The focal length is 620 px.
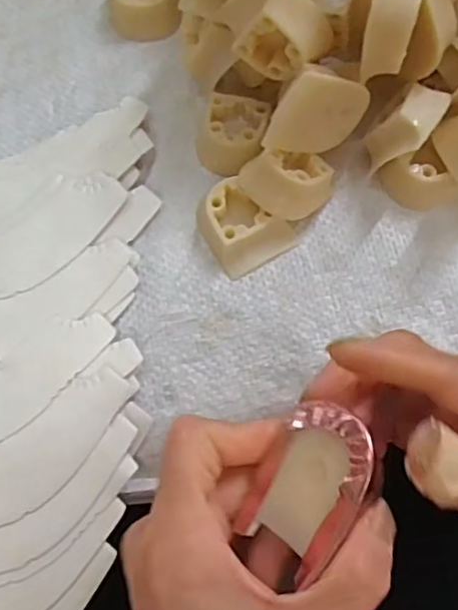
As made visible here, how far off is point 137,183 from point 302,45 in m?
0.100

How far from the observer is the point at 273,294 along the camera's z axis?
28.9 centimetres

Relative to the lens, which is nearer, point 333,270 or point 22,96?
point 333,270

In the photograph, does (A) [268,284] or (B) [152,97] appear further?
(B) [152,97]

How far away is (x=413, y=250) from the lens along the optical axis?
29.4cm

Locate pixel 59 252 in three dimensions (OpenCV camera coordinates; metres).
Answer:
(-0.078, -0.024, 0.290)

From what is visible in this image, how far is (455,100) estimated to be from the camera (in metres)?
0.284

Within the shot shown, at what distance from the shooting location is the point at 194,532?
0.604ft

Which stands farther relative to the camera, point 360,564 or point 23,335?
point 23,335

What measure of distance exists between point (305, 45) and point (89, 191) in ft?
0.387

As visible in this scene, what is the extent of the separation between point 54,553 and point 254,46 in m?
0.231

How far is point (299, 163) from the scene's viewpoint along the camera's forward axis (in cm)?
29.5

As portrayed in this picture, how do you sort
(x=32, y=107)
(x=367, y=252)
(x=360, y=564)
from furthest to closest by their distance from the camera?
(x=32, y=107), (x=367, y=252), (x=360, y=564)

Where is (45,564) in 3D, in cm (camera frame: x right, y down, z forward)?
(-7.5, 10.6, 25.5)

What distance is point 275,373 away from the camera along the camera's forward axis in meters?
0.279

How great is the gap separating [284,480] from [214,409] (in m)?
0.075

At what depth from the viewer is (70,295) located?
28.4cm

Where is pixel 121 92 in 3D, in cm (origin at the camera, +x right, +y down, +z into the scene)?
(-5.5, -11.0, 32.5)

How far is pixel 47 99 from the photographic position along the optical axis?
0.327 m

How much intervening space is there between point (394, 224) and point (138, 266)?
0.125m

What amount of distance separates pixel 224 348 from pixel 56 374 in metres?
0.074

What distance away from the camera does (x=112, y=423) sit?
267 mm

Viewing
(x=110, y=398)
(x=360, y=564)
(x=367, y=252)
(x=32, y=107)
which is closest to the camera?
(x=360, y=564)
